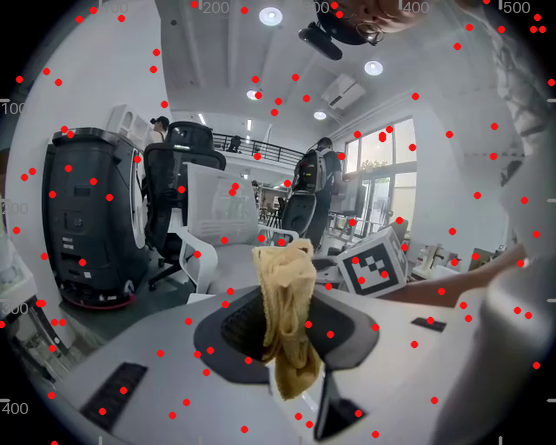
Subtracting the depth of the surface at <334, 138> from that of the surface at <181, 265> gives -479.2 cm.
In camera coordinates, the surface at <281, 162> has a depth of 564.7 cm.
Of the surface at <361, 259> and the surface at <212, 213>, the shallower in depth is the surface at <361, 259>.
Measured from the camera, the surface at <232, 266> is 53.0 cm away.
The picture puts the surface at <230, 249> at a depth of 70.5 cm.
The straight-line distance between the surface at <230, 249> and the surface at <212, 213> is 22.3 cm.
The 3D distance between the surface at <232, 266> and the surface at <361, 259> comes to 52.1 cm.
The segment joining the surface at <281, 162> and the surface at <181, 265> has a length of 587.8 cm.
